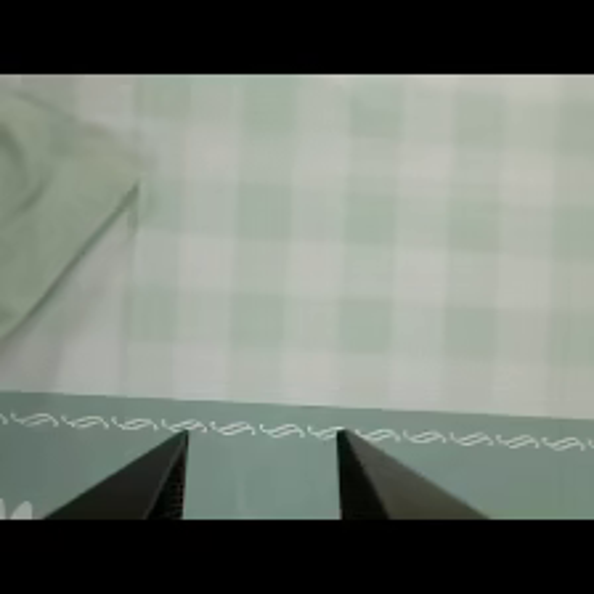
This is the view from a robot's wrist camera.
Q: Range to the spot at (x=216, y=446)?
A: 44.5 cm
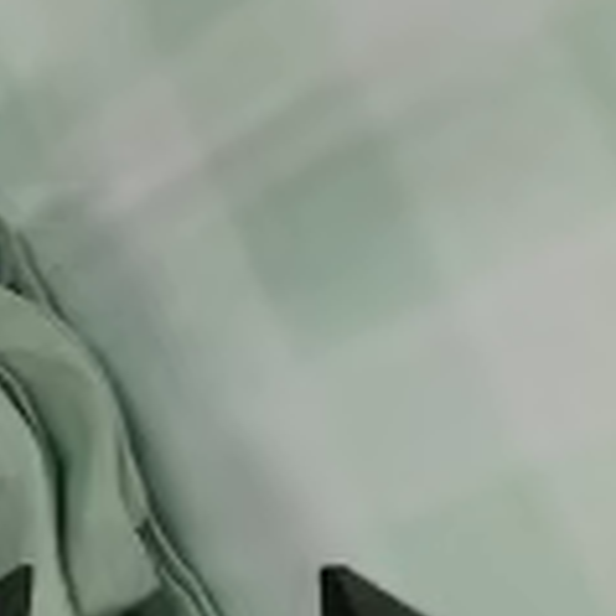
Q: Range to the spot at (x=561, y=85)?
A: 24.5 cm
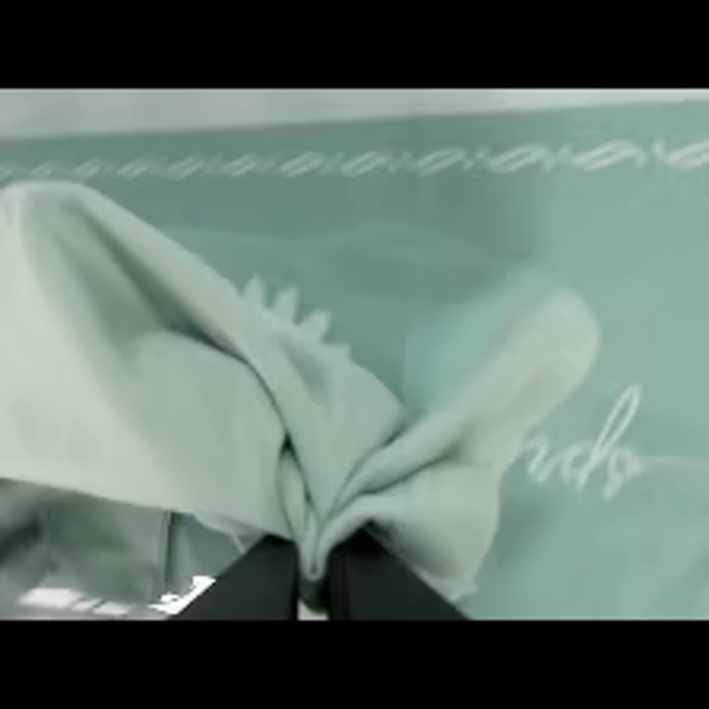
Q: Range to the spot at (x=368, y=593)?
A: 14.4 cm
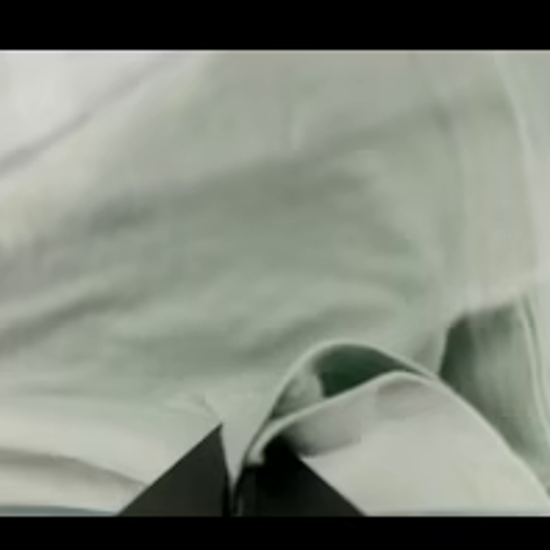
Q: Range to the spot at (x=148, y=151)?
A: 29.0 cm
